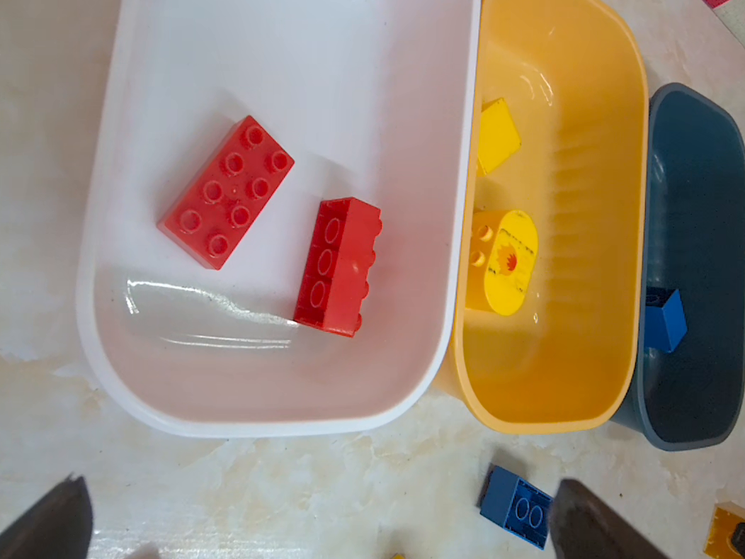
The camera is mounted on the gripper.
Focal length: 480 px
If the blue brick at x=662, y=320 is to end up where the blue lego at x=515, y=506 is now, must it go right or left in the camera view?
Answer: Left.
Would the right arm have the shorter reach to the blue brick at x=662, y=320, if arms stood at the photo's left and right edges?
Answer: Yes.
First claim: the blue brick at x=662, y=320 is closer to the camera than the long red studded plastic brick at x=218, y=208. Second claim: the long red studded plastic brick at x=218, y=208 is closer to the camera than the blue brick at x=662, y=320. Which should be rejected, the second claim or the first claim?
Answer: The first claim.
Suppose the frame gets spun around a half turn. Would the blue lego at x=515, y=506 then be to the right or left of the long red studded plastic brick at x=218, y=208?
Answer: Left.
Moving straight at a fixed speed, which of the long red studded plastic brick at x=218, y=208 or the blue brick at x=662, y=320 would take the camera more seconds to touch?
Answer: The blue brick.
